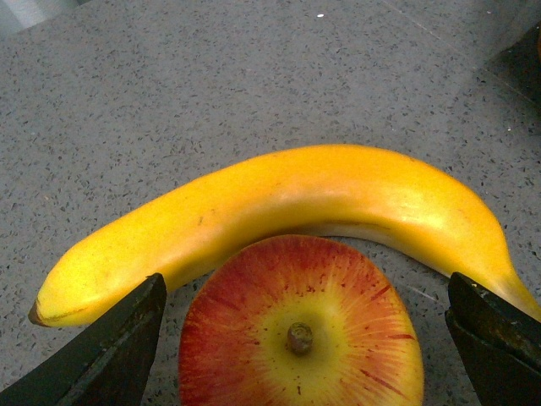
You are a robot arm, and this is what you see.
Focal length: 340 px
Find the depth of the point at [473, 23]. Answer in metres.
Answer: roughly 0.217 metres
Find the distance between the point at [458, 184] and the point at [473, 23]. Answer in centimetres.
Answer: roughly 15.3 centimetres
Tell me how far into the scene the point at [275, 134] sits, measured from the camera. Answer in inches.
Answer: roughly 7.2 inches
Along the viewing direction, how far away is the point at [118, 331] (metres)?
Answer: roughly 0.073 metres
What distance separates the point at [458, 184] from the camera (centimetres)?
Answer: roughly 12.9 centimetres
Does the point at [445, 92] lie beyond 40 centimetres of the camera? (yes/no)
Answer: no
